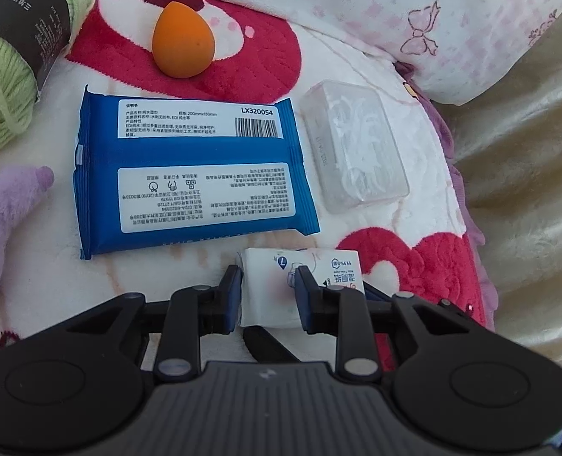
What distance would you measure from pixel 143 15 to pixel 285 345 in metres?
0.23

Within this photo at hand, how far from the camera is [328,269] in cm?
17.3

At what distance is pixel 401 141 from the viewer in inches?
10.62

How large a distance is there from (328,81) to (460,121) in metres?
0.49

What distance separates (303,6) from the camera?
231 millimetres

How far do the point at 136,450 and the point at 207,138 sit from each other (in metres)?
0.14

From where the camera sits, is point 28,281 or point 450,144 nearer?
point 28,281

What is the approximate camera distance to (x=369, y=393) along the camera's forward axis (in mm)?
55

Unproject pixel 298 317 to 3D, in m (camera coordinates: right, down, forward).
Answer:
(0.009, 0.045, 0.154)

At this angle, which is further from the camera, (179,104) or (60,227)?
(179,104)

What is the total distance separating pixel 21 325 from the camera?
0.329 feet

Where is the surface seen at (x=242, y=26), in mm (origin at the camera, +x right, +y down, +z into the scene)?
(-29, -156, 208)

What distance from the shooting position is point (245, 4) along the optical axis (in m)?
0.21

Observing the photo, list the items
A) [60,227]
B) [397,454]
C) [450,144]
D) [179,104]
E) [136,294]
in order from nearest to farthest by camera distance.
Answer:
[397,454] → [136,294] → [60,227] → [179,104] → [450,144]

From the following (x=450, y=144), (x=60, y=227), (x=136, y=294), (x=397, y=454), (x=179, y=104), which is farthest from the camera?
(x=450, y=144)

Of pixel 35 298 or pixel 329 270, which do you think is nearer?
pixel 35 298

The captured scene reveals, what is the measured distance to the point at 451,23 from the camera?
25.8 centimetres

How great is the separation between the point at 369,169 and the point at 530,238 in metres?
0.45

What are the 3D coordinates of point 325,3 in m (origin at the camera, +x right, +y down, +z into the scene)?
(0.043, -0.200, 0.230)

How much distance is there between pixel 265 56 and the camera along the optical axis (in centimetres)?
21.3

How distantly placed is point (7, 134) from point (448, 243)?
32.4cm

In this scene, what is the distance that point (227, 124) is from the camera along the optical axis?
158 millimetres
